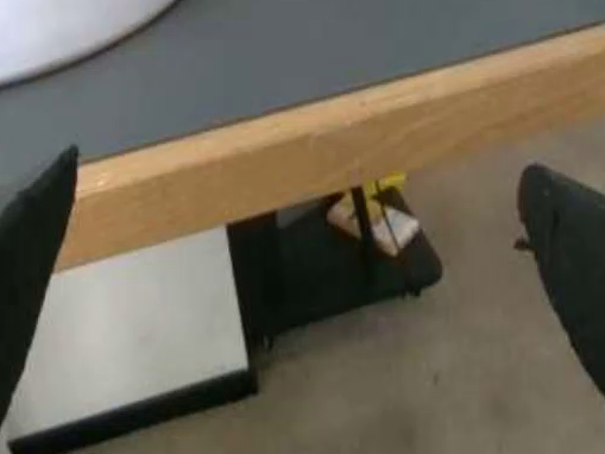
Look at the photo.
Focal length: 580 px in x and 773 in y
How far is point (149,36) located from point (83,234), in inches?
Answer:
About 4.6 in.
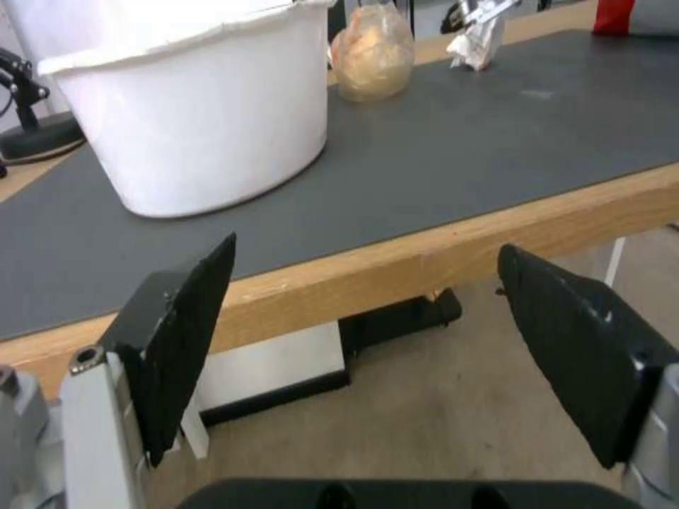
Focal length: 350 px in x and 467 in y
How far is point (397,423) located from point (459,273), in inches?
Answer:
About 35.3 in.
